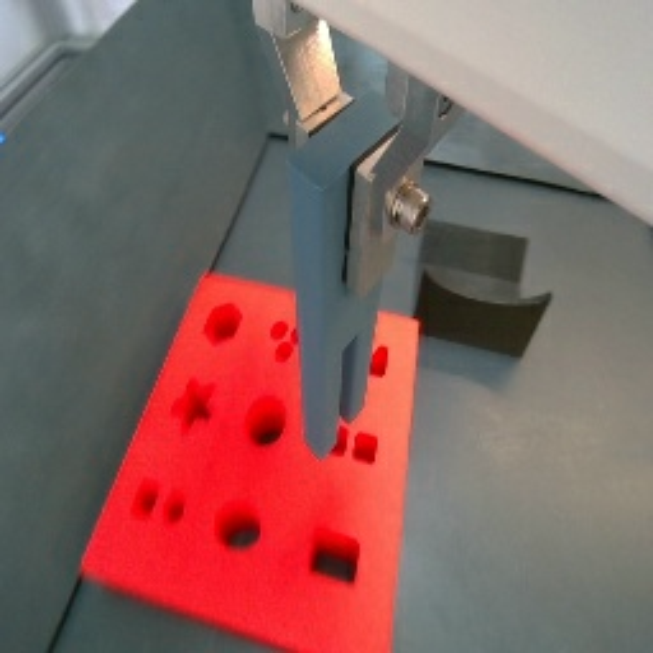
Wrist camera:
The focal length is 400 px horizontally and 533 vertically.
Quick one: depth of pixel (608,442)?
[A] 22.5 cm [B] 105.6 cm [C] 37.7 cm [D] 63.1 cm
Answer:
[C]
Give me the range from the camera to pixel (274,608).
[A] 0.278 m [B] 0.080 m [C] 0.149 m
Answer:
[A]
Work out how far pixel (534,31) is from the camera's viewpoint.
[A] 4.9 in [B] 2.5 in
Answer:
[B]
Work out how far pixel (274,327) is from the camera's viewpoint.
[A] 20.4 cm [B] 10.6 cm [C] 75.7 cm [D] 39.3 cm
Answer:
[D]
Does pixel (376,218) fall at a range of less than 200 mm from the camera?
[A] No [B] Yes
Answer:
[B]
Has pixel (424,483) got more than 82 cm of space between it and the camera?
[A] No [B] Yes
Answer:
[A]
